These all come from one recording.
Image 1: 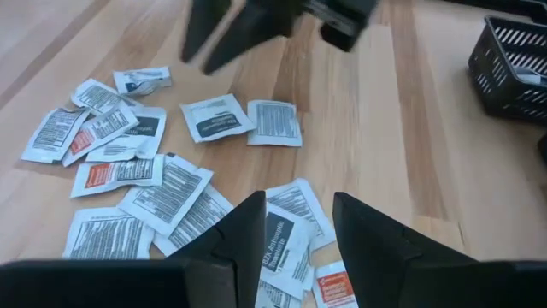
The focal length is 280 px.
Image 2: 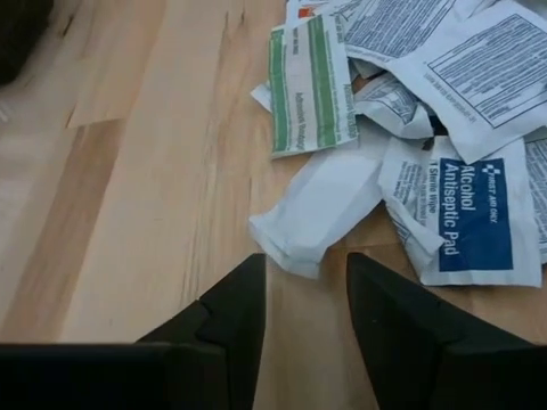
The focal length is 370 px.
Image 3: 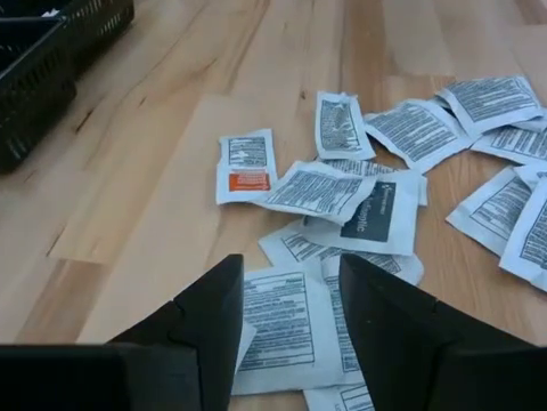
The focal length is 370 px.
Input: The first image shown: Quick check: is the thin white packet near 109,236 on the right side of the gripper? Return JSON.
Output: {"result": false}
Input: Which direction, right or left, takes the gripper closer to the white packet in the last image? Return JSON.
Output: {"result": "right"}
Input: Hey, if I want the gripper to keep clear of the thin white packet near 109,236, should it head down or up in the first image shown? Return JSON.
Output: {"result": "up"}
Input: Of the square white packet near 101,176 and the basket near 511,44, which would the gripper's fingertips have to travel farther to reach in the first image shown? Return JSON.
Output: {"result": "basket"}
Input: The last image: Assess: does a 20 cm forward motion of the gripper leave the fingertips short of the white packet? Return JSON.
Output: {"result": false}
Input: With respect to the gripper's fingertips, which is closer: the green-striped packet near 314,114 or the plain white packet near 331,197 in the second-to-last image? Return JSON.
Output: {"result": "plain white packet"}
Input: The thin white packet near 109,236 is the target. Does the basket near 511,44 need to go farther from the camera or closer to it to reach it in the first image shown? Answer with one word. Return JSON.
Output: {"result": "closer"}
